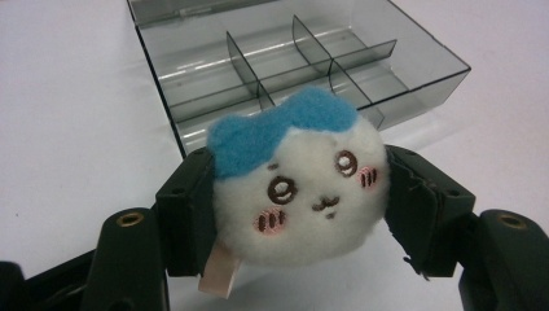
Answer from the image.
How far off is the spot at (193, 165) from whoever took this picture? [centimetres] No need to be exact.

8 cm.

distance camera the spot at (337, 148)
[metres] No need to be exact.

0.08 m.

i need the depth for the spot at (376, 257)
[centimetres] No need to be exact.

16 cm.

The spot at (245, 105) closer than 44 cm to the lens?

Yes.

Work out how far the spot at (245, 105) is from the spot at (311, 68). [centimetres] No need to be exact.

5 cm.

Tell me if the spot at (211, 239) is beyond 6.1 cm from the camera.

Yes.

